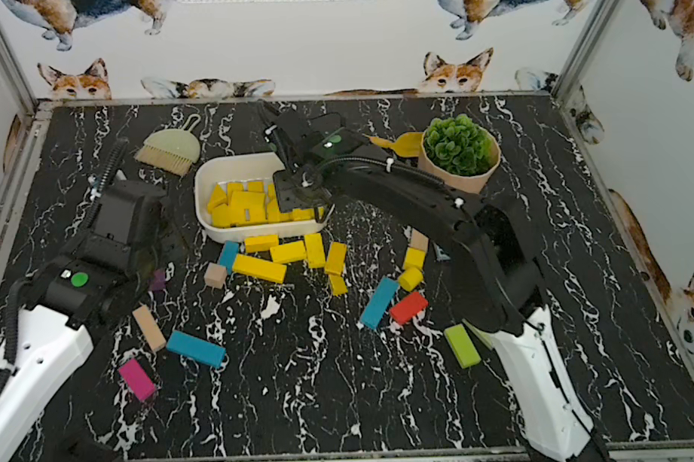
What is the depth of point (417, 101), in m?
1.263
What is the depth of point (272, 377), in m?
0.861
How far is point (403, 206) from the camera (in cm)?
63.2
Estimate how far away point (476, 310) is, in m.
0.585
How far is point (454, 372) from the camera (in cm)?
86.3
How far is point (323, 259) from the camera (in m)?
0.979
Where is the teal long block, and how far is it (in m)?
(200, 350), 0.880 m
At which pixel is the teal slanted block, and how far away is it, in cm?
(377, 302), 92.9 cm
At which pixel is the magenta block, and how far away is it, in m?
(132, 372), 0.861 m
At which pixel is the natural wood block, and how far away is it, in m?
(152, 332), 0.898 m
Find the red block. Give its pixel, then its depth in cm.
(405, 311), 92.5 cm
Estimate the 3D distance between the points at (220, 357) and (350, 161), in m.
0.397
